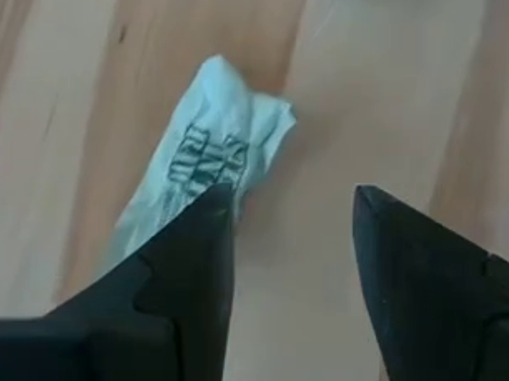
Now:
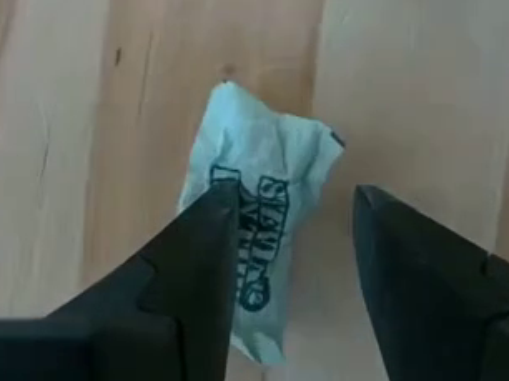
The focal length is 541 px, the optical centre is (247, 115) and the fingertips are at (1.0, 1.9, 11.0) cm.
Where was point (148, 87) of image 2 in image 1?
[145, 63]
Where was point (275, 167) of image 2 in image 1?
[240, 130]
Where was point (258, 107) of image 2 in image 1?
[237, 80]
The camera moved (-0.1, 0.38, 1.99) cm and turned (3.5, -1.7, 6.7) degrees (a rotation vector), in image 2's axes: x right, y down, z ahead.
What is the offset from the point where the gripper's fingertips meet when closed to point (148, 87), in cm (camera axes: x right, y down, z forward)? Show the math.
Match in image 1: (145, 63)
Lens distortion: small
With the camera's turn undone = (145, 63) rotated by (-3.5, 1.7, -6.7) degrees = (158, 108)
Disparity in y = 108 - 87 = 21 px
Pixels from centre = 108 - 115 = -7 px
Depth = (focal length * move down - pixels from centre * move ahead) / disparity = (541 * 0.38 - (-7) * 1.99) / 21 = (205.58 - (-13.93)) / 21 = 219.51 / 21 = 10.5 cm
Right of the camera = (x - centre x) * depth / focal length = (148 - 247) * 10.5 / 541 = -1.9 cm
Down from the camera = (y - centre y) * depth / focal length = (87 - 115) * 10.5 / 541 = -0.5 cm
Offset = (right, down, depth) - fingertips = (-1.9, -0.5, 10.5) - (1.0, 1.9, 11.0) = (-2.9, -2.4, -0.5) cm
Between the fingers? no
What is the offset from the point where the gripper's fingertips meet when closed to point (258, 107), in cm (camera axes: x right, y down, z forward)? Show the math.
Match in image 1: (237, 80)
Lens distortion: small, but there's too little parallax to triangulate reliably
Estimated depth: about 10.2 cm
Right of the camera = (x - centre x) * depth / focal length = (258 - 247) * 10.2 / 541 = 0.2 cm
Down from the camera = (y - centre y) * depth / focal length = (107 - 115) * 10.2 / 541 = -0.2 cm
Offset = (right, down, depth) - fingertips = (0.2, -0.2, 10.2) - (1.0, 1.9, 11.0) = (-0.8, -2.1, -0.8) cm
Between the fingers? no
